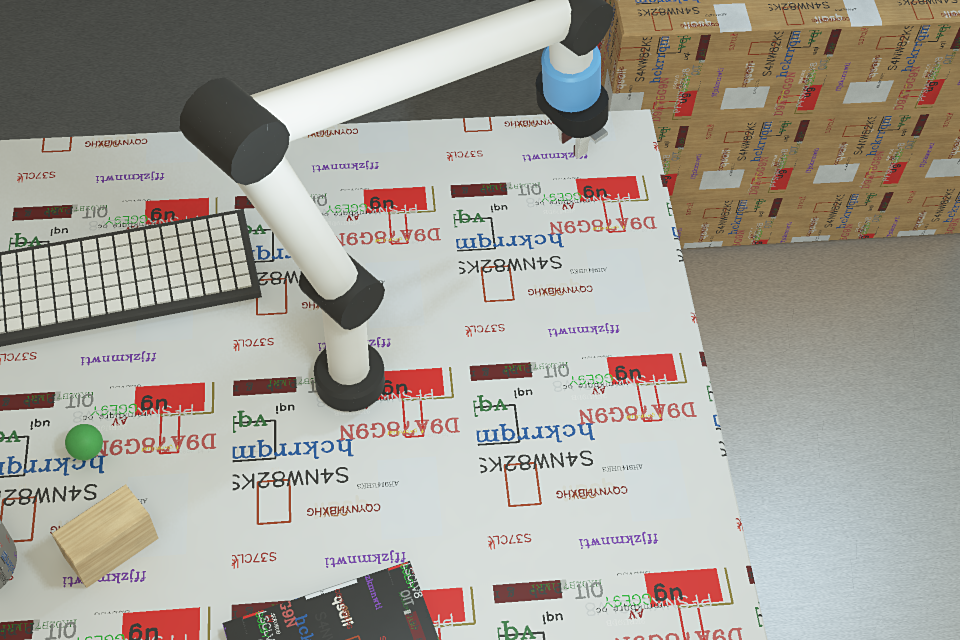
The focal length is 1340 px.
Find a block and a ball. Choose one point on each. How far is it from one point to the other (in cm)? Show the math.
Block: pixel (105, 535), depth ≈ 136.1 cm
Ball: pixel (83, 442), depth ≈ 144.6 cm
Gap across the image ≈ 9.9 cm
Depth gap = 144.6 - 136.1 = 8.5 cm
Distance = √(gap across the image² + depth gap²) = √(9.9² + 8.5²) = 13.0 cm
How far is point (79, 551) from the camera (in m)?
1.35
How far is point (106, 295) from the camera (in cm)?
157.7
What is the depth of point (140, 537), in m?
1.40
